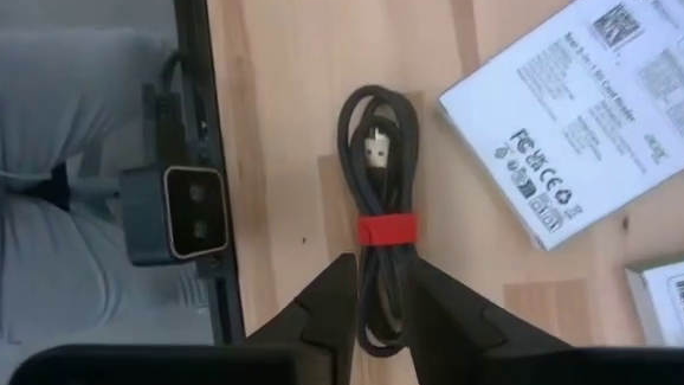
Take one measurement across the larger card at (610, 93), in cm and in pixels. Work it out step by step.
Physical size ≈ 8.2 cm
Opposite edges: (557, 13), (667, 178)
Size in pixels = sqrt((667 - 557)^2 + (178 - 13)^2) = 198 px
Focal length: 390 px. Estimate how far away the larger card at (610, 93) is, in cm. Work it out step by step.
Distance from the camera = focal length * physical size / size in pixels = 390 * 8.2 / 198 = 16.2 cm
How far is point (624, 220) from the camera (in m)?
0.175
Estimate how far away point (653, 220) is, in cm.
17.2
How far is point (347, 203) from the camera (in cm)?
20.2
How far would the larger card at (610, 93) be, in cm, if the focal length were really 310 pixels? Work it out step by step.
Distance from the camera = focal length * physical size / size in pixels = 310 * 8.2 / 198 = 12.8 cm
